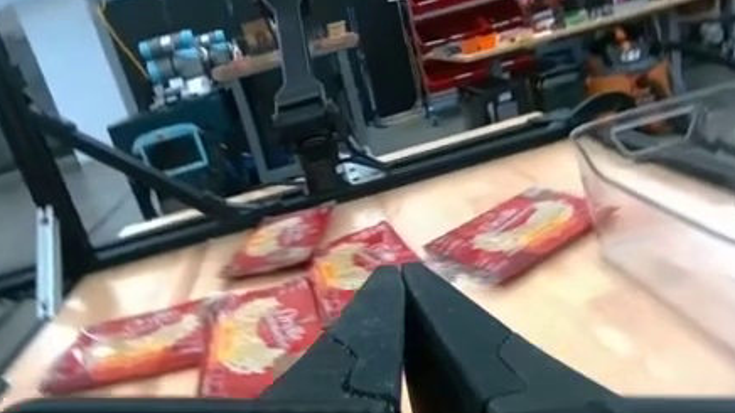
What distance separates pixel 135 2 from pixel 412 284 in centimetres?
494.5

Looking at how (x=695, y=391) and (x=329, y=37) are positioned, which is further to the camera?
(x=329, y=37)

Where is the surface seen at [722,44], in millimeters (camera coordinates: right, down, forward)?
(2265, -1037, 3534)

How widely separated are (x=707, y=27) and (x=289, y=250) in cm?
393.1

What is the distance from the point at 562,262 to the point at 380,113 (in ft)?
14.154

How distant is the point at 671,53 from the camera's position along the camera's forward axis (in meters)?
3.163

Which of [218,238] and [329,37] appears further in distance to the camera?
[329,37]

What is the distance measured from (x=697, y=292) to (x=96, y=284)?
663mm

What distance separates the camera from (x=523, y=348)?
2.79 inches

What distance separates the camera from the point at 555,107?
9.841ft

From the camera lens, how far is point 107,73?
448.2 cm

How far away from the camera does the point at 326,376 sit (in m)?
0.062

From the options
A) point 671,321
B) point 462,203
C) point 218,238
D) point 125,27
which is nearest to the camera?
point 671,321

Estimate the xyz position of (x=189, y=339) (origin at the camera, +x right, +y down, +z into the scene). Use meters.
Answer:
(-0.157, 0.117, 0.475)

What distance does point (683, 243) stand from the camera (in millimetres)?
454

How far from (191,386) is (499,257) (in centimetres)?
27.9

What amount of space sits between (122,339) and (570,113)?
0.657 metres

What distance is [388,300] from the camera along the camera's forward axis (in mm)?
86

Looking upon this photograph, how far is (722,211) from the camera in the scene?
0.487m

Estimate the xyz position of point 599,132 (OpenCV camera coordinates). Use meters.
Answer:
(0.194, -0.063, 0.464)

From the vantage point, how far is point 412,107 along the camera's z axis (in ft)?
15.458

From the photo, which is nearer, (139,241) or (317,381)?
(317,381)

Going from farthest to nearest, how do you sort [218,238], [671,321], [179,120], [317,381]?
[179,120] > [218,238] > [671,321] > [317,381]
